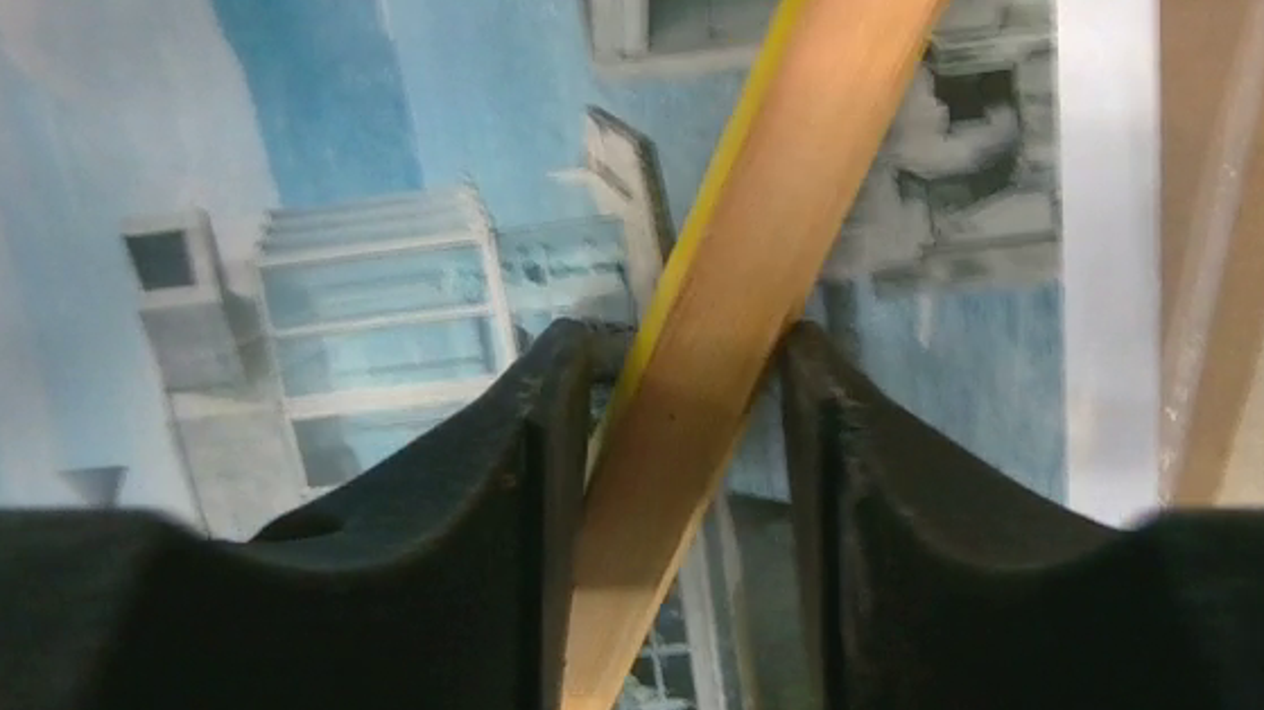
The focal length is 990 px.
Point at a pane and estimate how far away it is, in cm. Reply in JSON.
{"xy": [408, 281], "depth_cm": 14.9}
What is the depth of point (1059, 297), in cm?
15.1
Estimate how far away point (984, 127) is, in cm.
14.4
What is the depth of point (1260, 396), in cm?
16.1
